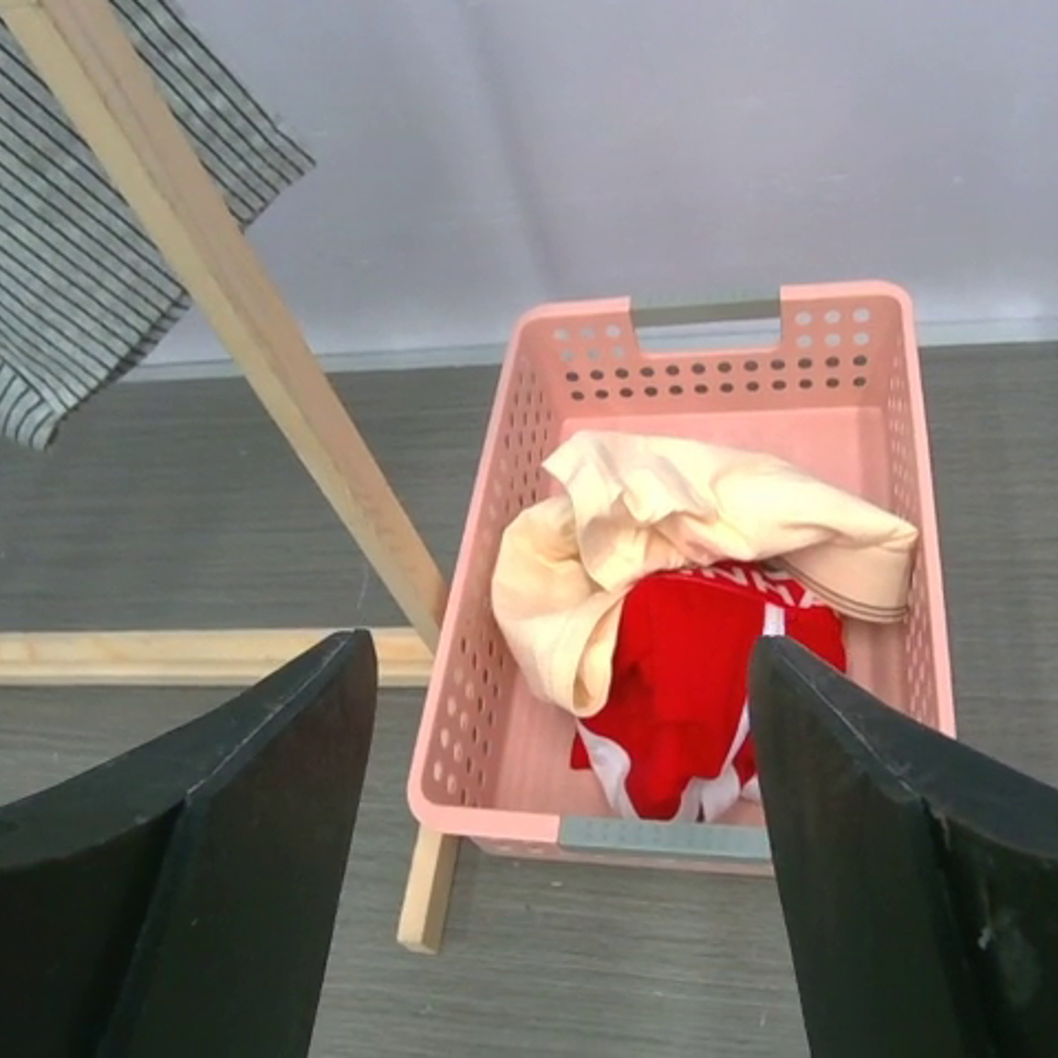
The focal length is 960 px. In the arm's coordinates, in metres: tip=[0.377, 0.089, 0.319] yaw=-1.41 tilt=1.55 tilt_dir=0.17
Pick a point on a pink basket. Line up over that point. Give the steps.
Pink basket: pixel (810, 397)
Where the gripper would land: (723, 1045)
Gap right in the image ≈ 0.083 m
Gap up in the image ≈ 0.326 m
Image right, in the arm's axes = (cos(yaw), sin(yaw)) = (cos(-1.41), sin(-1.41)) = (0.160, -0.987)
Image up, in the arm's axes = (-sin(yaw), cos(yaw)) = (0.987, 0.160)
Move = gap right × image right + gap up × image up = 0.083 × (0.160, -0.987) + 0.326 × (0.987, 0.160) = (0.335, -0.030) m
Target = tip + move = (0.377, 0.089) + (0.335, -0.030) = (0.712, 0.059) m
Distance to move = √(0.335² + (-0.030)²) = 0.336 m
Lined up before the move (within 0.02 m)? 0.336 ≥ 0.02, so no
